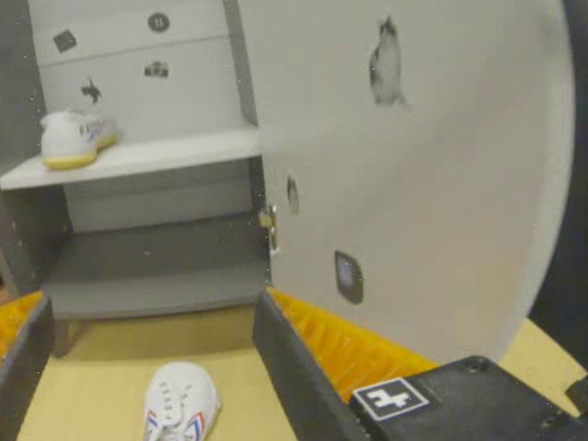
Calculate the distance from the yellow sole located at (68,162) to the grey shoe cabinet located at (83,58). Answer in inches. Return JSON.
Answer: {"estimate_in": 12.2}
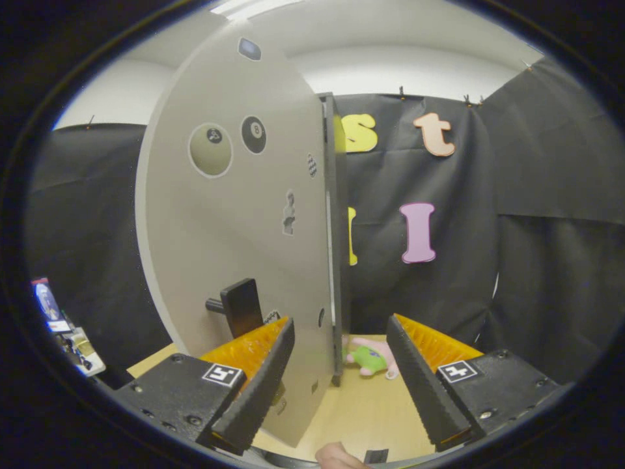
Calculate the distance from the surface at (457,313) to the surface at (465,163). Answer in inches. Return JSON.
Answer: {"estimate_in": 33.9}
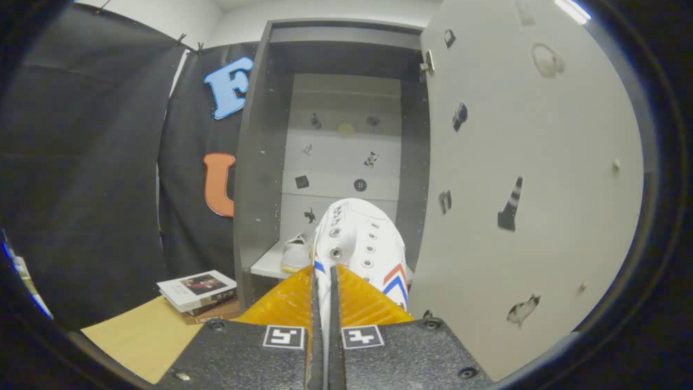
Calculate the distance from the shoe cabinet located at (258,153) to the shelf located at (268,264). Answer in inches. Return JSON.
Answer: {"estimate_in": 11.0}
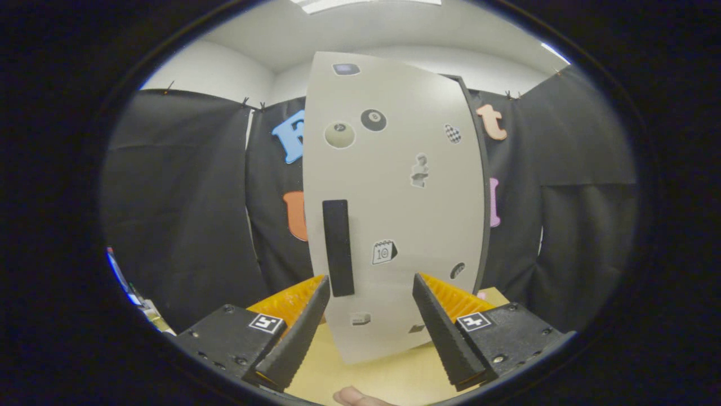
Calculate the distance from the surface at (510,230) to the surface at (249,196). Answer in inches. Return JSON.
Answer: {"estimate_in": 61.4}
